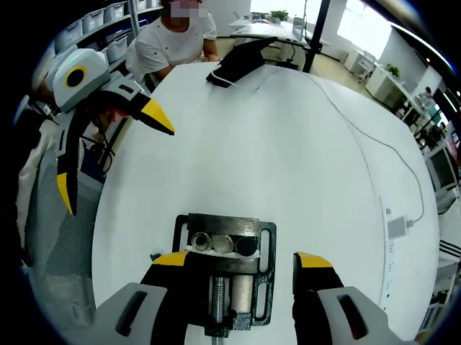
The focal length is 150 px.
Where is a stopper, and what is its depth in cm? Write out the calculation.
Pixel: (246, 246)
Edge pixels: (235, 246), (257, 246)
Span in pixels = 257 - 235 = 22 px
Real span ≈ 2.0 cm
Distance = focal length · real span / span in pixels = 150 · 2.0 / 22 = 13.6 cm
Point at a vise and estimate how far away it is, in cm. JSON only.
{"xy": [224, 225], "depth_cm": 15.8}
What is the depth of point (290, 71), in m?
0.398
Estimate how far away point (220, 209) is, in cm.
20.9
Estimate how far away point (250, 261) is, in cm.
14.1
